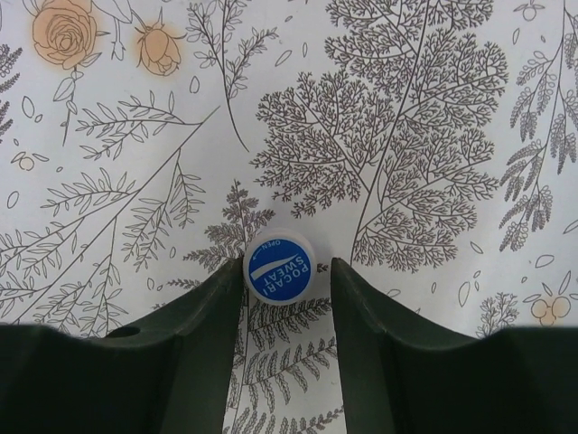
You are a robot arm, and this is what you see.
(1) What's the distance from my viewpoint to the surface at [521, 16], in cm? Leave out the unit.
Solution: 14.9
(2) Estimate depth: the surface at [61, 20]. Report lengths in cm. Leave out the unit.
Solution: 14.5
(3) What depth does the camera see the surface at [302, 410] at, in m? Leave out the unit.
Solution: 0.158
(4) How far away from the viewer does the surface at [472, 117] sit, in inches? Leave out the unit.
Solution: 6.0
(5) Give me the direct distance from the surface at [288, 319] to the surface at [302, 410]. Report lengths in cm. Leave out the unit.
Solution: 4.2
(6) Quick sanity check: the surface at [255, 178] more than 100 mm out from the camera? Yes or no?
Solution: Yes
